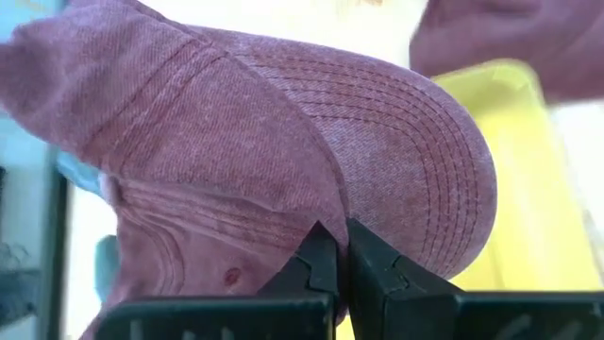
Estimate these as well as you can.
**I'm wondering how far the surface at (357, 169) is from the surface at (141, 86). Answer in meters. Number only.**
0.077

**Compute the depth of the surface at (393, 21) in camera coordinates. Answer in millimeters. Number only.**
306

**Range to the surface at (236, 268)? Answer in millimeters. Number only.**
112

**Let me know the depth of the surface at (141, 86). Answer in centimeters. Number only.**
9.7

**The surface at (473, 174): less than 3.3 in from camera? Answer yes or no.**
No

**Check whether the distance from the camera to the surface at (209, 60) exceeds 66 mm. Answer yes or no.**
Yes

